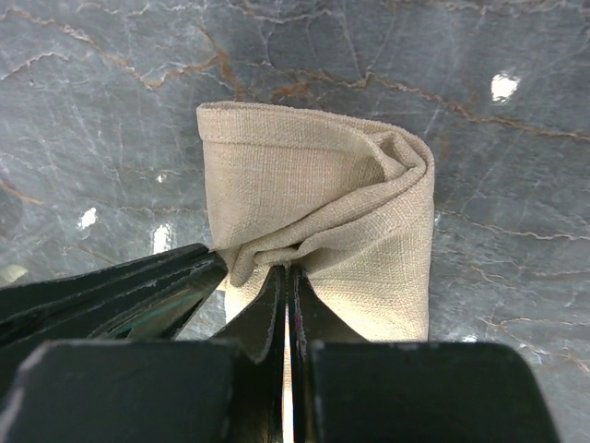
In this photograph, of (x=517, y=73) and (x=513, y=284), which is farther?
(x=513, y=284)

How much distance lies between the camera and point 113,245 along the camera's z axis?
0.218 meters

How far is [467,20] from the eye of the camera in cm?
9.9

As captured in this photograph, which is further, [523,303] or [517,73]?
[523,303]

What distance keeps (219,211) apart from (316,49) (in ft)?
0.206

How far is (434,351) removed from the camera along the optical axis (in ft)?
0.112

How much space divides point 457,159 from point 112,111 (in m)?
0.146

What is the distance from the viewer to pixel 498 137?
0.367 ft

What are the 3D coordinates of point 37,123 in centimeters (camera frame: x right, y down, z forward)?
(-13.2, -5.1, 18.3)

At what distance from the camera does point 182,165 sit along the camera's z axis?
164mm

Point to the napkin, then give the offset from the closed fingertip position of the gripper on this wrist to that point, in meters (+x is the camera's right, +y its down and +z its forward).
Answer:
(323, 204), offset (0.012, -0.027, -0.027)

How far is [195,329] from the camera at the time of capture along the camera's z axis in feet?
0.778

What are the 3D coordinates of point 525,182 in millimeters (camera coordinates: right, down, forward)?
(76, -13, 116)

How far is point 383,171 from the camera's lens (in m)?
0.116

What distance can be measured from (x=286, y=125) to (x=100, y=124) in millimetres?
107

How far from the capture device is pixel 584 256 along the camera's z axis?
0.122 meters

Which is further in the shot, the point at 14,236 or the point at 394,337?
the point at 14,236
